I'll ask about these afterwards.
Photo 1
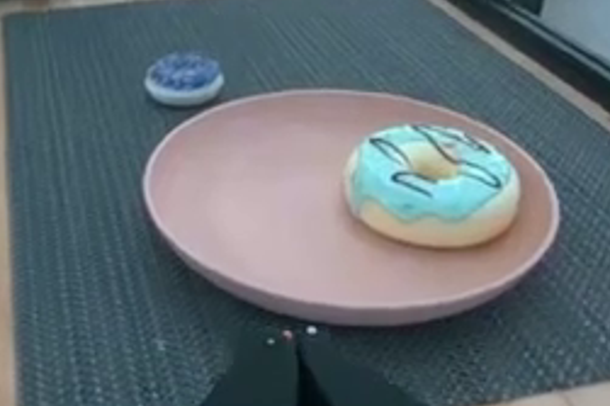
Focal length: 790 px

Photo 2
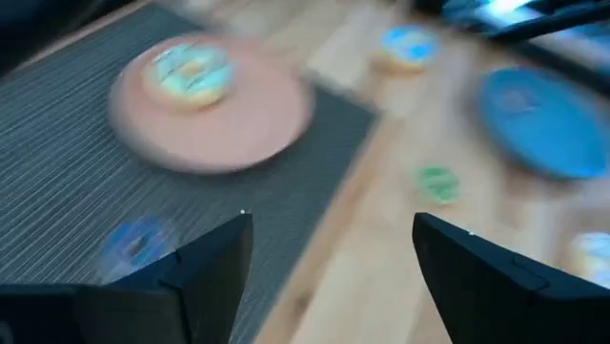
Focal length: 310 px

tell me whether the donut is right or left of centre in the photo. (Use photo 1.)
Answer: right
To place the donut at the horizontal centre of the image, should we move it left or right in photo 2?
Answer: right
